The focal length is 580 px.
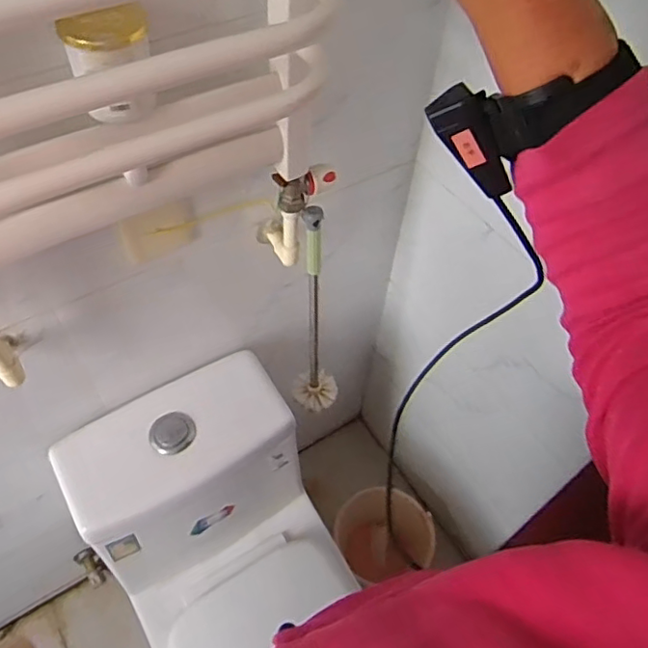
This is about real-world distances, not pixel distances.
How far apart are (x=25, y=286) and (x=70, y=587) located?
3.508 feet

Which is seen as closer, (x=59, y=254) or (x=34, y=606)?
(x=59, y=254)

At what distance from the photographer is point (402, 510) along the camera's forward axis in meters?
1.401

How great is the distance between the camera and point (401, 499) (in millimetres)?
1391

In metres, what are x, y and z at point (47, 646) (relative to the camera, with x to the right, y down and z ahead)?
(-0.656, 0.765, 1.383)

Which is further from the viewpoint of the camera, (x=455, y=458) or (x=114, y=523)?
(x=455, y=458)

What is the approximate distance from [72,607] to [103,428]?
2.622ft

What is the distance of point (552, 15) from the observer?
304 mm

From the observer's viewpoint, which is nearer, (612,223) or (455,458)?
(612,223)

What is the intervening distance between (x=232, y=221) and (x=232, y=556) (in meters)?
0.650

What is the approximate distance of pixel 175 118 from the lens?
566 millimetres

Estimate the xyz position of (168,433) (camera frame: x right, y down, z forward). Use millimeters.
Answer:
(-252, 177, 940)

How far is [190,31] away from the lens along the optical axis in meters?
0.594

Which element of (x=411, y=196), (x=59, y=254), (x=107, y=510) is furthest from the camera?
(x=411, y=196)

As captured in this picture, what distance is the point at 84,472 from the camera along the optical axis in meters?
0.894

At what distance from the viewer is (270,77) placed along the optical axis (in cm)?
60.1

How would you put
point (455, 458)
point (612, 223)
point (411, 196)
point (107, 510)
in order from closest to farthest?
point (612, 223) → point (107, 510) → point (411, 196) → point (455, 458)

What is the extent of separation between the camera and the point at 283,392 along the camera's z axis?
1.133m

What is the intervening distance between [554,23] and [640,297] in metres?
0.155

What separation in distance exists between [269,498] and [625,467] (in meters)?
0.916

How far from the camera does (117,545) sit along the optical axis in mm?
925

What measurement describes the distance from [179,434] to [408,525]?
2.289 feet

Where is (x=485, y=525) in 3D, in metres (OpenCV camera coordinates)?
(0.371, 0.463, 1.354)
